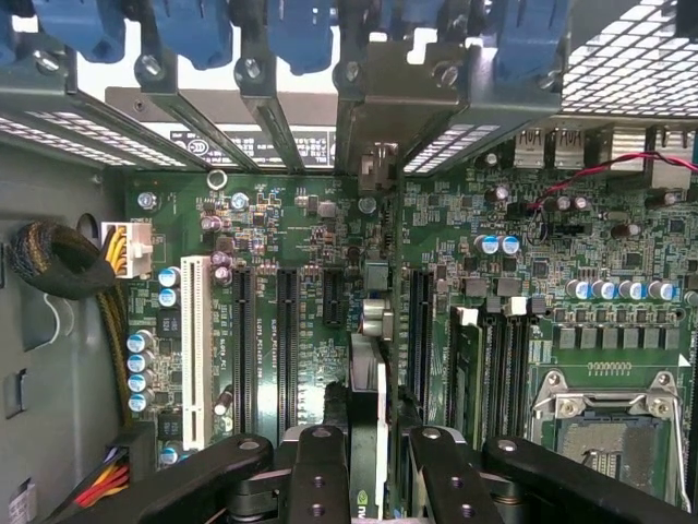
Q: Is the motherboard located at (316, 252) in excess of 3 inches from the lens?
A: yes
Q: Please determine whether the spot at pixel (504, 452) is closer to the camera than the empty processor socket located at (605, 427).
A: yes
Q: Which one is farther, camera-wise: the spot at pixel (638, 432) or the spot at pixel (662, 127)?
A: the spot at pixel (638, 432)
